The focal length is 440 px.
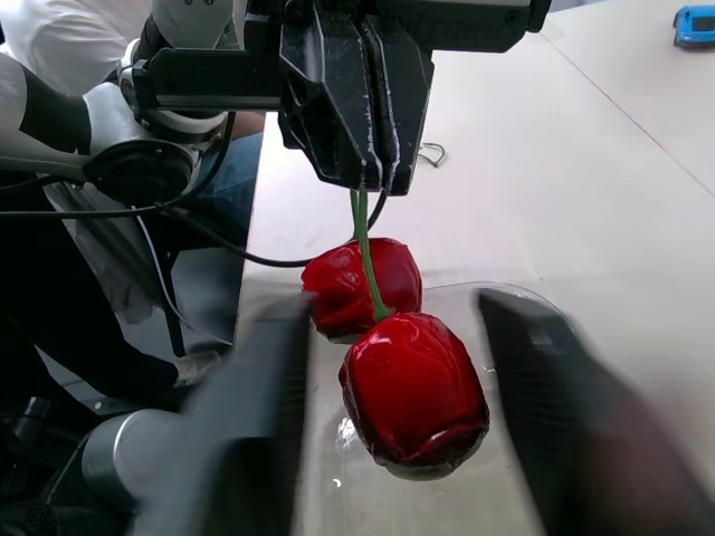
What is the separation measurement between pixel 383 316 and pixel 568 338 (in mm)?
39

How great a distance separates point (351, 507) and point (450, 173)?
0.986 ft

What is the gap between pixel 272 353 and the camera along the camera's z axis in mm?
71

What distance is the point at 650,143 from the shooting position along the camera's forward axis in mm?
396

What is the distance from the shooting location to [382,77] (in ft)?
0.273

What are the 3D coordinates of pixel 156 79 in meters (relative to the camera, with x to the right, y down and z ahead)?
(-0.069, -0.064, 0.148)

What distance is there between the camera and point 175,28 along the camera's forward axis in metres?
0.222

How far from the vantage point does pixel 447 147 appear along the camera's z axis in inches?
17.70

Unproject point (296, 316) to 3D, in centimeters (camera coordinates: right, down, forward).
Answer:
(-1.2, 0.9, 8.2)

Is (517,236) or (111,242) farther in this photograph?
(111,242)

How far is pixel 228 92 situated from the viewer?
5.96 inches

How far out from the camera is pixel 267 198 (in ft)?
1.485

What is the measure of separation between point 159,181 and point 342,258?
0.254 meters

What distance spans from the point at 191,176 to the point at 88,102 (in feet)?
0.259

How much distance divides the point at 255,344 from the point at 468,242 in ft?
0.987

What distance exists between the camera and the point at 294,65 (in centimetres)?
8.6

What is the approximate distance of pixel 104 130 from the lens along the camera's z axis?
0.283m

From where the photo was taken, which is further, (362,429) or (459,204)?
(459,204)

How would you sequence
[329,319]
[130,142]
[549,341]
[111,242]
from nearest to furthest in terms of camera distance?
[549,341] → [329,319] → [130,142] → [111,242]

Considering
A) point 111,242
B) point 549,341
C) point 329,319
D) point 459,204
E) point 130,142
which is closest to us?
point 549,341

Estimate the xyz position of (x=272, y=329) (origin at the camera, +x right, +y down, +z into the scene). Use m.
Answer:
(-0.016, 0.011, 0.077)

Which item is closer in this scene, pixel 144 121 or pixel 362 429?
pixel 362 429
